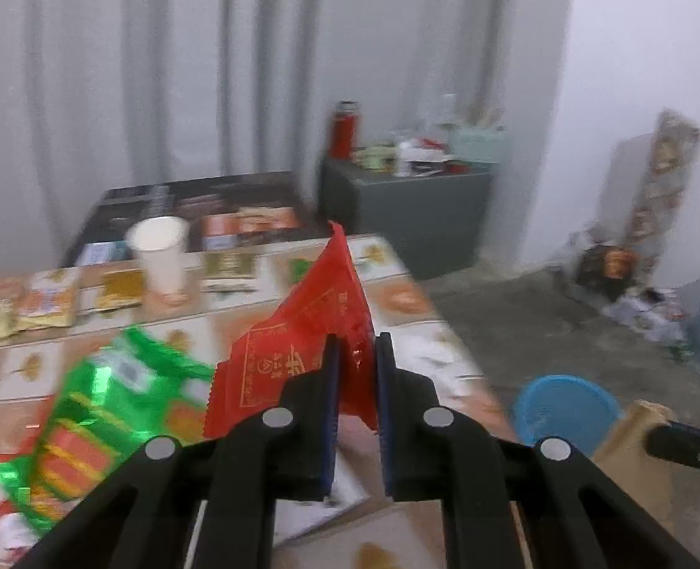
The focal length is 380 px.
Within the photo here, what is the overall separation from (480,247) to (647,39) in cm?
127.5

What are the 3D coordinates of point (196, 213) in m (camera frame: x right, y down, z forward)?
(-0.338, -0.150, 0.771)

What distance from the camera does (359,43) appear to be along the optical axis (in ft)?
3.440

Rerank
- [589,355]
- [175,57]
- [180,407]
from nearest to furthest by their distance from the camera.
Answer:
[180,407]
[175,57]
[589,355]

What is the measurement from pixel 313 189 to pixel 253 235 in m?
0.601

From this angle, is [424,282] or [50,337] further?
[424,282]

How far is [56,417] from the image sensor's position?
0.750ft

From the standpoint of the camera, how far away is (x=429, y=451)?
0.227 feet

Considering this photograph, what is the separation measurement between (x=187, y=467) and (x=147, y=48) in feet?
3.651

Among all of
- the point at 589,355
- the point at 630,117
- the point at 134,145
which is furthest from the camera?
the point at 630,117

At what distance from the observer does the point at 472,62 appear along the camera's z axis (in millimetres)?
1274

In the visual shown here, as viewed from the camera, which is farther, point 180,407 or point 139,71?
point 139,71

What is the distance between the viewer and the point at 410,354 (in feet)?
1.360

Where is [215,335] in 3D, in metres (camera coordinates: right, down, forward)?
(-0.155, 0.060, 0.416)

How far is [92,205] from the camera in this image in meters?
0.934

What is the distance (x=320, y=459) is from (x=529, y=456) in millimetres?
42

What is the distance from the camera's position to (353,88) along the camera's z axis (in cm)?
114.0

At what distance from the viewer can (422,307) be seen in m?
0.493

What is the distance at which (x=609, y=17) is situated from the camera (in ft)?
2.959

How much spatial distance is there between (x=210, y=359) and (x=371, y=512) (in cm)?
22.9

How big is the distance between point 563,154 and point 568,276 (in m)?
0.503

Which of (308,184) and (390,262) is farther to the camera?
(308,184)

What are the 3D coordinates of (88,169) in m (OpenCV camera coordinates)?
(-0.770, -0.317, 0.875)
